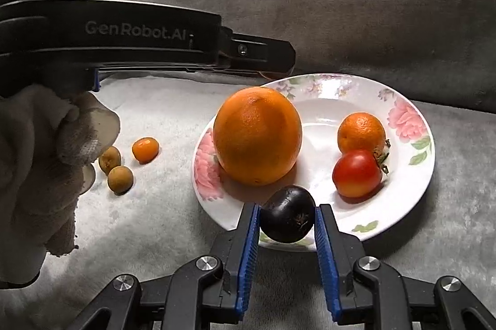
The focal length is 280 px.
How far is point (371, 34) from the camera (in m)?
0.23
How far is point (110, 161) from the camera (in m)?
0.24
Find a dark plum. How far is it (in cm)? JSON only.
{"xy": [287, 213], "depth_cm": 11.4}
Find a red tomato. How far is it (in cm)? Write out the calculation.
Position in the image: (357, 173)
Opposite edges: (344, 154), (368, 197)
Apparent span = sqrt((368 - 344)^2 + (197 - 154)^2) = 49 px
True span ≈ 3.2 cm
Distance = focal length * true span / apparent span = 280 * 3.2 / 49 = 18.3 cm
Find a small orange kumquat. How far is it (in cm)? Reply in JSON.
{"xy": [145, 149], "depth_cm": 24.8}
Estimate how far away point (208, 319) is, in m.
0.07
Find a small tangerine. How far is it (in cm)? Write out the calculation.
Position in the image: (361, 132)
Opposite edges: (337, 130), (385, 137)
Apparent span = sqrt((385 - 337)^2 + (137 - 130)^2) = 49 px
True span ≈ 3.5 cm
Distance = focal length * true span / apparent span = 280 * 3.5 / 49 = 20.0 cm
